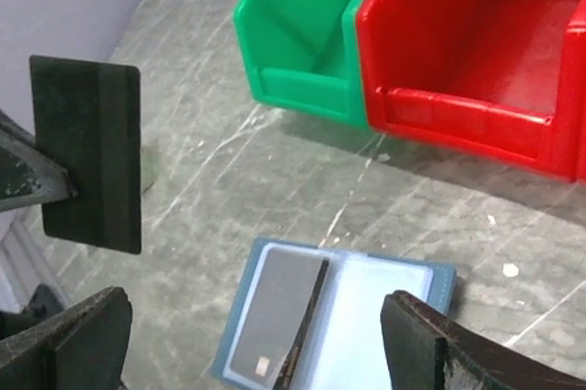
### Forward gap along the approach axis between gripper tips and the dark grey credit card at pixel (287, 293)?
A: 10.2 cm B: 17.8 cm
A

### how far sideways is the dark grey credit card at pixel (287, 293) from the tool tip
right: 1.0 cm

